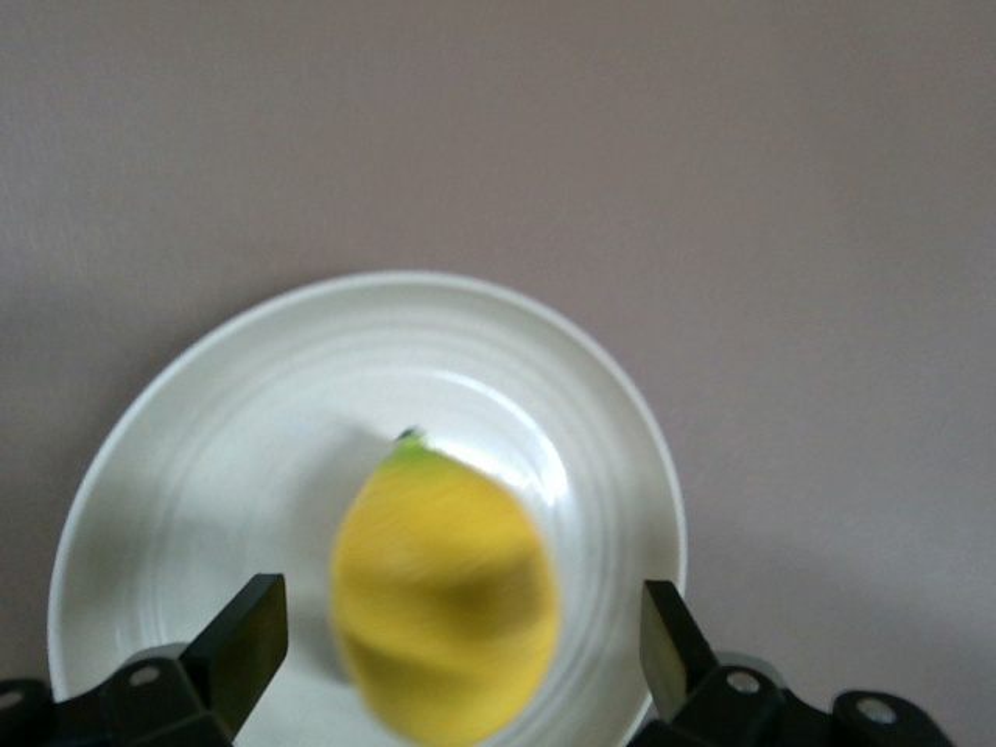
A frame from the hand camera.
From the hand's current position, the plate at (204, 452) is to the left.
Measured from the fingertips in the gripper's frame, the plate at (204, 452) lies 0.082 m left, 0.038 m up and 0.025 m forward.
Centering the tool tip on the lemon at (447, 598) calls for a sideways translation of 0.006 m left.
